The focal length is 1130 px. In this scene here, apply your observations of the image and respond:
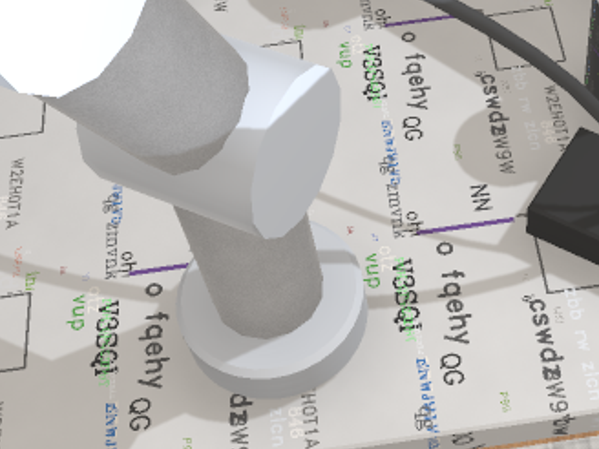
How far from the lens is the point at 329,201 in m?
0.747

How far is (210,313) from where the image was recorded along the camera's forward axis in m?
0.671

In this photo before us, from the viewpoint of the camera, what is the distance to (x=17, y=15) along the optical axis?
32.5cm

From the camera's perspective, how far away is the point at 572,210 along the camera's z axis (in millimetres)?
677
